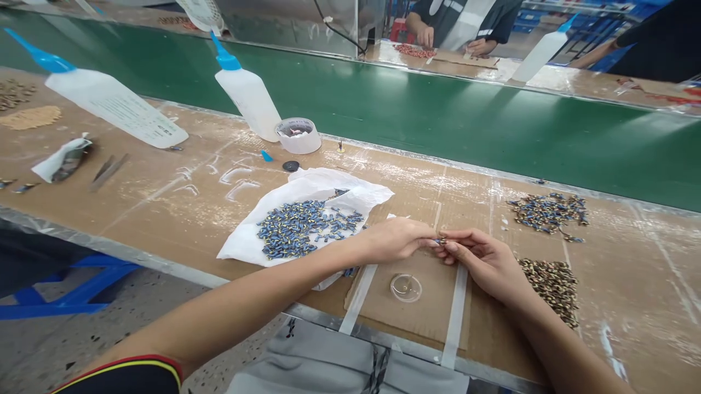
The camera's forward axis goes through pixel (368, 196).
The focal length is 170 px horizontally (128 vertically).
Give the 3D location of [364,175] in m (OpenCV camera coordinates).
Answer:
(-0.009, -0.059, 0.361)

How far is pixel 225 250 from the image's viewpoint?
0.806ft

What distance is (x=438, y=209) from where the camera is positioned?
32.6cm

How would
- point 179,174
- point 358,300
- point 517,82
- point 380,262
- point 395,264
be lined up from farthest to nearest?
point 517,82 > point 179,174 > point 395,264 > point 358,300 > point 380,262

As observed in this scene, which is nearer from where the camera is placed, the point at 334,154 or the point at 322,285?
the point at 322,285

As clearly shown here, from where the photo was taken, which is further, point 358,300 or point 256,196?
point 256,196

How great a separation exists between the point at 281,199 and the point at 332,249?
0.157 meters

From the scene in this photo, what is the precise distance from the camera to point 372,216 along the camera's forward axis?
310 millimetres

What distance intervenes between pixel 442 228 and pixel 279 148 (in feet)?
1.330

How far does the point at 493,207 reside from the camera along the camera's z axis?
0.335 m

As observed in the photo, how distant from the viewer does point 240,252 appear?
247mm

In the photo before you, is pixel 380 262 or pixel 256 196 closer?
pixel 380 262

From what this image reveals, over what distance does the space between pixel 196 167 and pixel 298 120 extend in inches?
9.59

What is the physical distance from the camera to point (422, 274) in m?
0.259

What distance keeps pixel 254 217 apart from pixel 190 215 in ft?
0.380

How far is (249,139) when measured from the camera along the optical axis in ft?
1.331

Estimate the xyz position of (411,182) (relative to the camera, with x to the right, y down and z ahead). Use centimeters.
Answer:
(8.8, -3.9, 35.7)

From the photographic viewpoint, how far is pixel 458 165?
1.299 feet

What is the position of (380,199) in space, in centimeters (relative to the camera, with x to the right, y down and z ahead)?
(2.0, 0.6, 29.7)

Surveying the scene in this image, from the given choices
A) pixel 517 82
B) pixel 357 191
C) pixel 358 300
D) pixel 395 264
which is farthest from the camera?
pixel 517 82

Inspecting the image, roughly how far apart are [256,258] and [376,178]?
0.267 metres

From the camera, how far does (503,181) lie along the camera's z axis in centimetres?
37.7

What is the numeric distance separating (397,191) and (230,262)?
1.018ft
